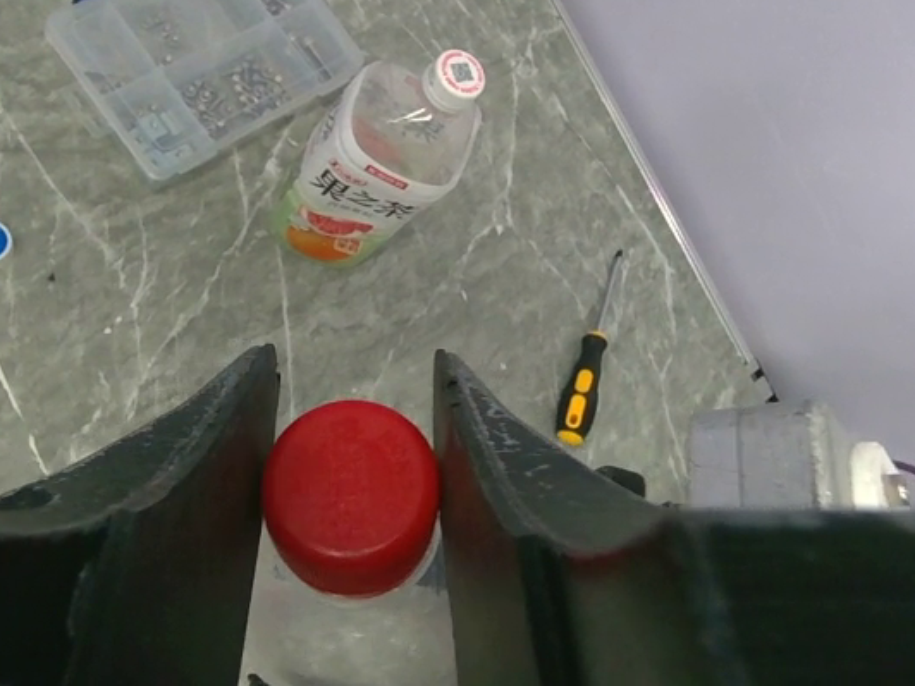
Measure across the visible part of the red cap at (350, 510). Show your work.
Actual span ≈ 3.3 cm
Edges: (350, 399), (350, 595)
Span in the image = 595 − 399 = 196 px
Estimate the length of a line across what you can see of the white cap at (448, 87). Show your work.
Actual span ≈ 3.3 cm
Edges: (434, 105), (473, 58)
Span in the image = √((473 − 434)² + (105 − 58)²) = 61 px
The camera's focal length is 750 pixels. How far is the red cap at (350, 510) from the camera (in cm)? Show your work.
Depth = focal length × actual span / span in the image = 750 × 3.3 / 196 = 12.6 cm
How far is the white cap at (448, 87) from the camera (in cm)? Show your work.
Depth = focal length × actual span / span in the image = 750 × 3.3 / 61 = 40.6 cm
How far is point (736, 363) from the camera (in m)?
0.730
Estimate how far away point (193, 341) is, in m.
0.521
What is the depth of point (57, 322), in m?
0.488
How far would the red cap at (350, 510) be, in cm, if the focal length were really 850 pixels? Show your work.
Depth = focal length × actual span / span in the image = 850 × 3.3 / 196 = 14.3 cm
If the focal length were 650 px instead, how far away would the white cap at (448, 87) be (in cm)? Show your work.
Depth = focal length × actual span / span in the image = 650 × 3.3 / 61 = 35.2 cm
